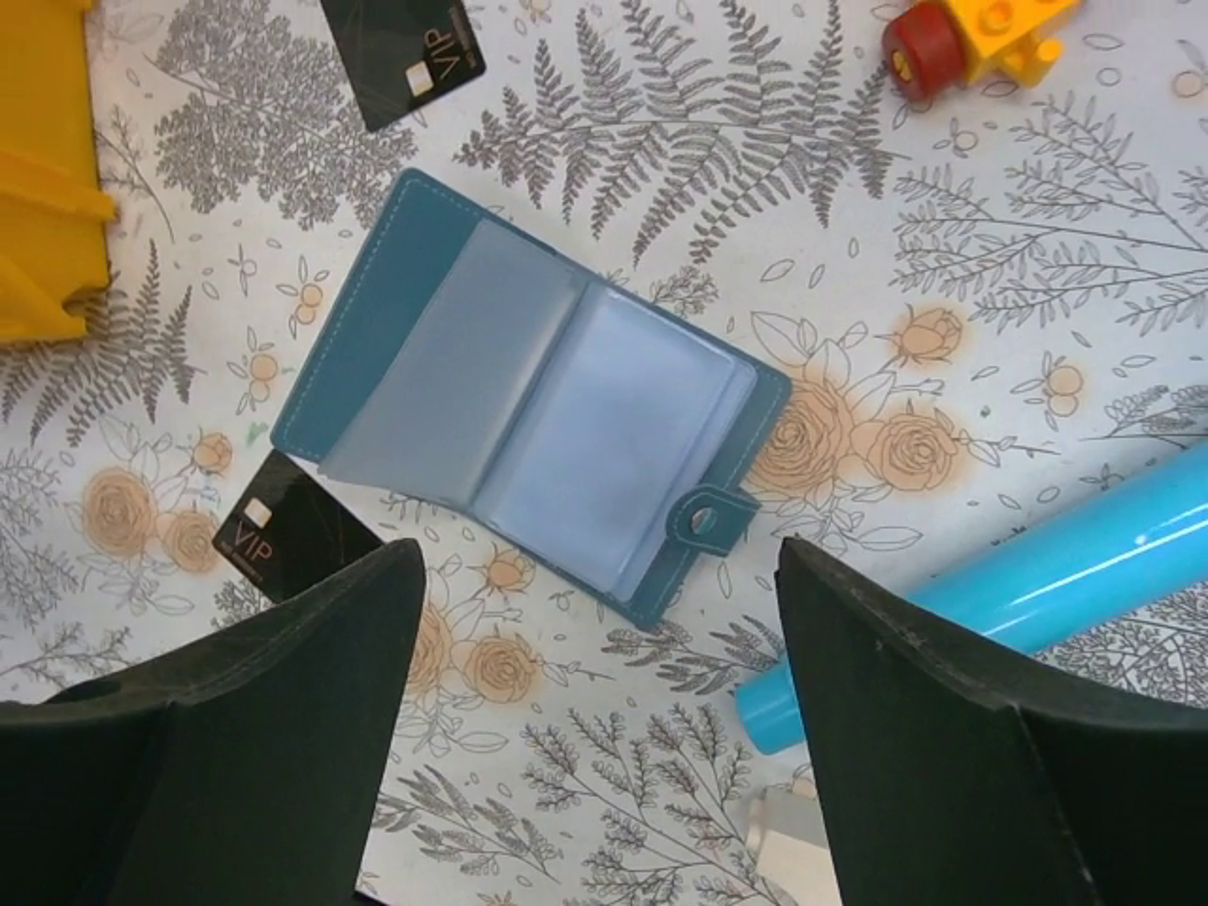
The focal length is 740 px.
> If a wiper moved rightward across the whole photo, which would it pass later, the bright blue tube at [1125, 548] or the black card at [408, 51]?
the bright blue tube
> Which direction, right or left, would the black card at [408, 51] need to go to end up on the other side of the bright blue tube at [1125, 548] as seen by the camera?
right
